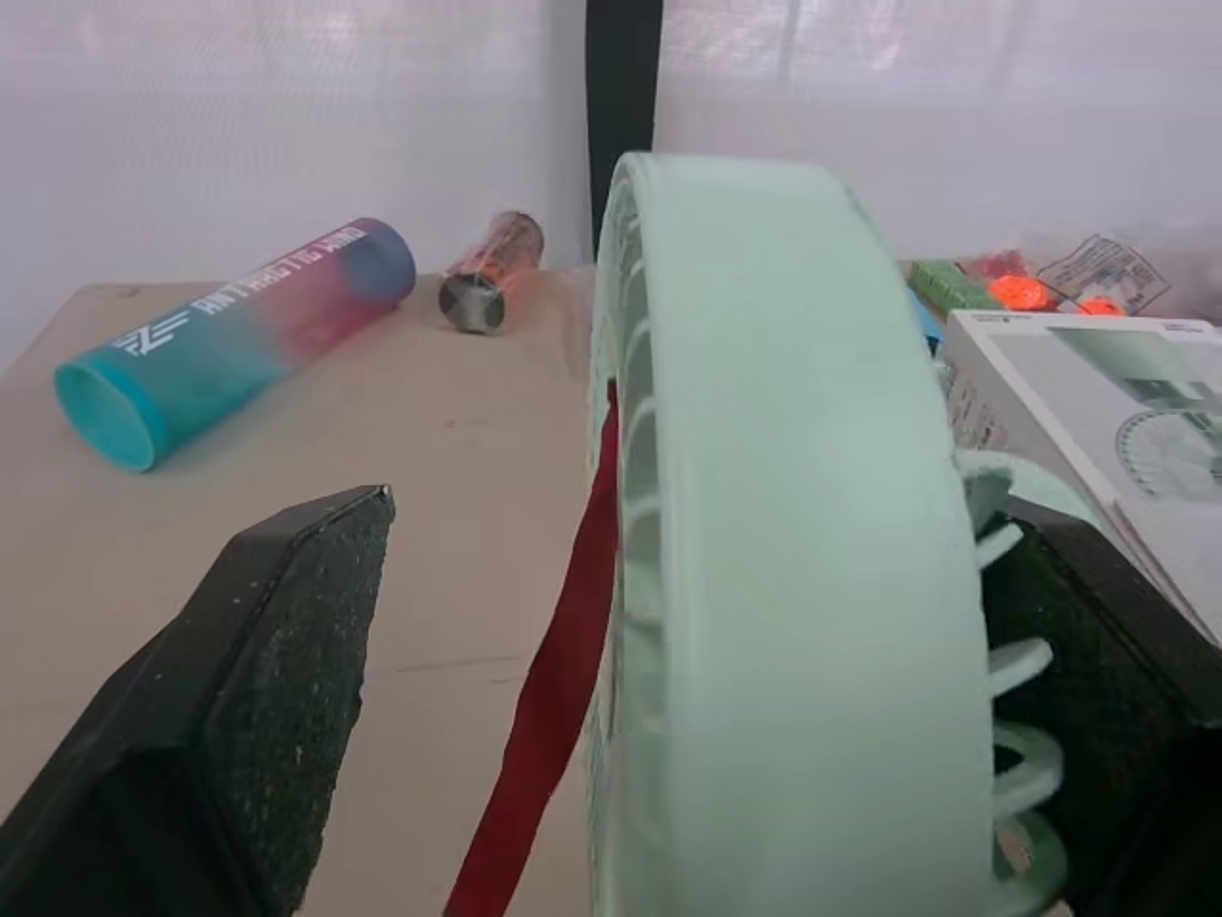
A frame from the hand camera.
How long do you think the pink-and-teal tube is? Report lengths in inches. 9.0 in
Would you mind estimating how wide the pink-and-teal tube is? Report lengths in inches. 2.5 in
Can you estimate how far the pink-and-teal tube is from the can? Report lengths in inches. 6.7 in
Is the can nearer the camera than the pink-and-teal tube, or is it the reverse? the pink-and-teal tube
